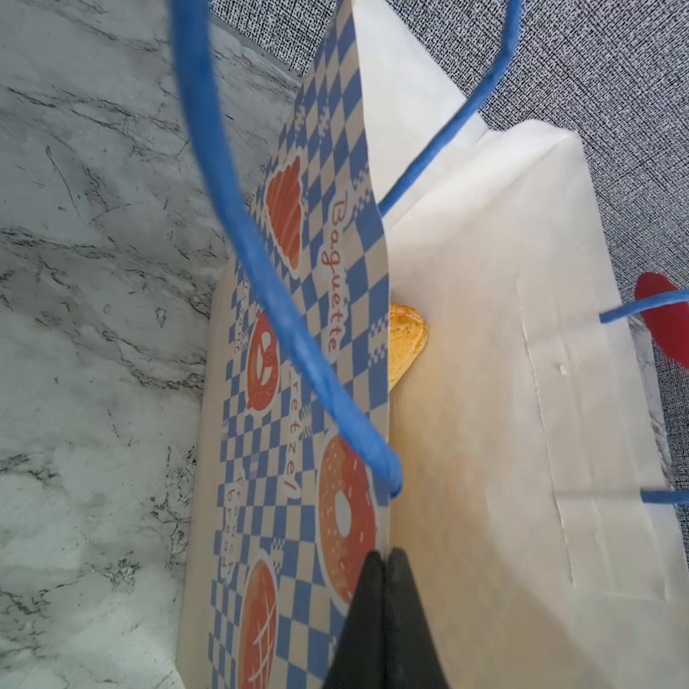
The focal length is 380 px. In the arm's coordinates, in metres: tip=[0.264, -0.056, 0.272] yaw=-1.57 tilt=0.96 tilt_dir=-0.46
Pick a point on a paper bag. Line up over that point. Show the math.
Paper bag: at (507, 503)
Spot straight below the gripper: (198, 528)
Offset right in the image: about 0.115 m
Offset up in the image: about 0.015 m
Image right, in the arm's axes = (cos(yaw), sin(yaw)) = (cos(-1.57), sin(-1.57)) = (0.001, -1.000)
Image up, in the arm's axes = (-sin(yaw), cos(yaw)) = (1.000, 0.001)
Move = offset right * image right + offset up * image up = 0.115 * (0.001, -1.000) + 0.015 * (1.000, 0.001) = (0.015, -0.115) m
Goal = tip + move = (0.264, -0.056) + (0.015, -0.115) = (0.279, -0.171) m
Length of the move = sqrt(0.015^2 + (-0.115)^2) = 0.116 m
Already lined up (within 0.02 m)? 0.116 >= 0.02, so no
